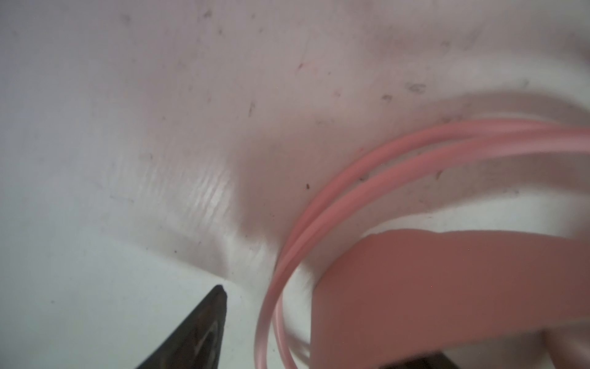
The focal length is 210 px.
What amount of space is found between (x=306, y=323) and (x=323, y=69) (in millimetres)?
122

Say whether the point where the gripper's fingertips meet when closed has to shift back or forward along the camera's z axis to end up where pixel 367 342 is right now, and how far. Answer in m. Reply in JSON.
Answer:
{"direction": "back", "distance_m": 0.032}

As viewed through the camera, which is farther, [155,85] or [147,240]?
[147,240]

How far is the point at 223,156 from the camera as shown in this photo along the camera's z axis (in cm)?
8.6

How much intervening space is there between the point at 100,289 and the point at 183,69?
0.111 m

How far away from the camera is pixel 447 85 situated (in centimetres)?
7.9

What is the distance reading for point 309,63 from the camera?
0.076 meters

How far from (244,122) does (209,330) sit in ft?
0.264

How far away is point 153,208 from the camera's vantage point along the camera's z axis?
92 mm

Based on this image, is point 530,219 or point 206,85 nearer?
point 206,85

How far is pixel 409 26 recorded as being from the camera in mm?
73

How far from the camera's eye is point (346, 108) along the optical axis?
81mm

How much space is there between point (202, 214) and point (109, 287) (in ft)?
0.212

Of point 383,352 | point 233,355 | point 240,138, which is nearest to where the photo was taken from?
point 383,352

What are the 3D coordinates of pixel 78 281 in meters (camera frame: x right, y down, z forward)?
(-0.109, 0.047, 0.103)

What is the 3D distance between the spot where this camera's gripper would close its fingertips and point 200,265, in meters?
0.049

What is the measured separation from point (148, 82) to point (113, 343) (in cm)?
13.7

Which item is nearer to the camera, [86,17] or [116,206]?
[86,17]

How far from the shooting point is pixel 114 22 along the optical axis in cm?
7.0

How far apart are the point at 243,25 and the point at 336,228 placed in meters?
0.085

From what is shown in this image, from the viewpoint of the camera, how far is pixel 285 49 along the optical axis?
0.074 metres

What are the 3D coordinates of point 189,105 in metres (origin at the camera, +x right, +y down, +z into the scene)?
(-0.041, -0.027, 0.079)

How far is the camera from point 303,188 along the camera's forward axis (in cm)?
9.1

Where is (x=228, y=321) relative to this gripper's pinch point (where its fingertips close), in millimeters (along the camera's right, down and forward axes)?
(-37, 22, 21)

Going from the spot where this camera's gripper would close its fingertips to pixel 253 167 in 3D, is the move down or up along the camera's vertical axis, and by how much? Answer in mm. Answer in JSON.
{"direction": "up", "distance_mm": 57}

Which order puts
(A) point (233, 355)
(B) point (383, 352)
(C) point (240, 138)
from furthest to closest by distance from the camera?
(A) point (233, 355), (C) point (240, 138), (B) point (383, 352)

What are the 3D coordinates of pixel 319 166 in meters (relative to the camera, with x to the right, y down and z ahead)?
(0.010, -0.006, 0.088)
